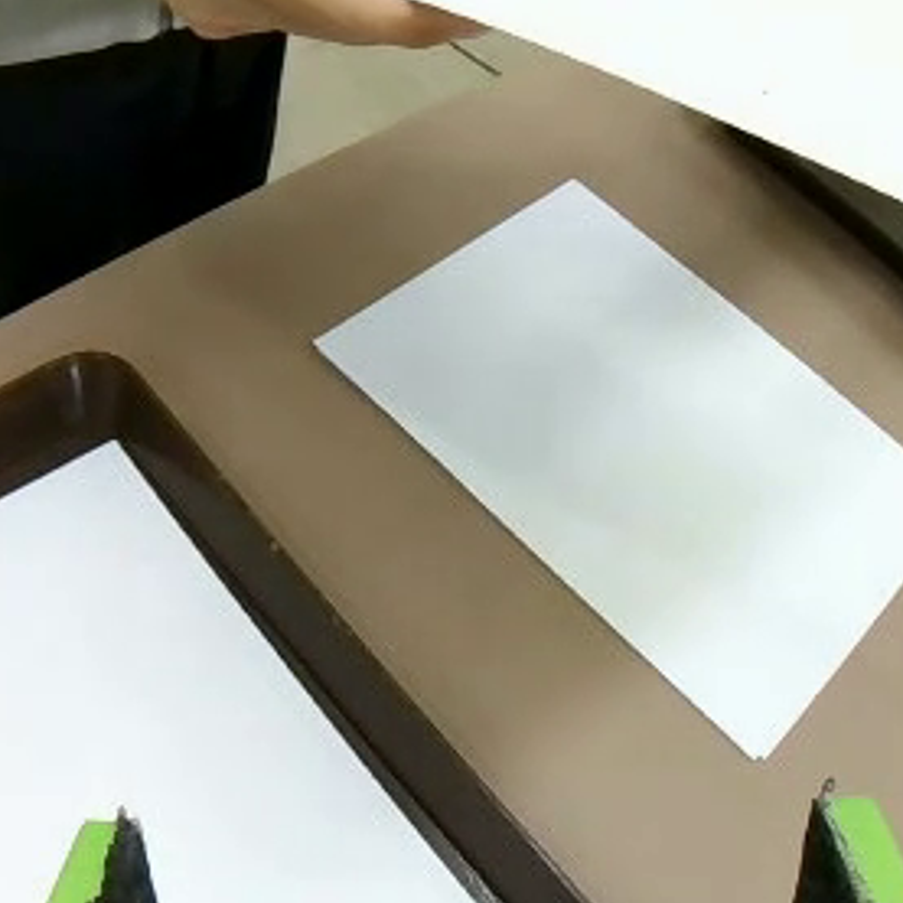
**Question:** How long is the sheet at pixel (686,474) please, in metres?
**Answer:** 0.297 metres

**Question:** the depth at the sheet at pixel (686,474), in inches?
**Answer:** 23.2 inches

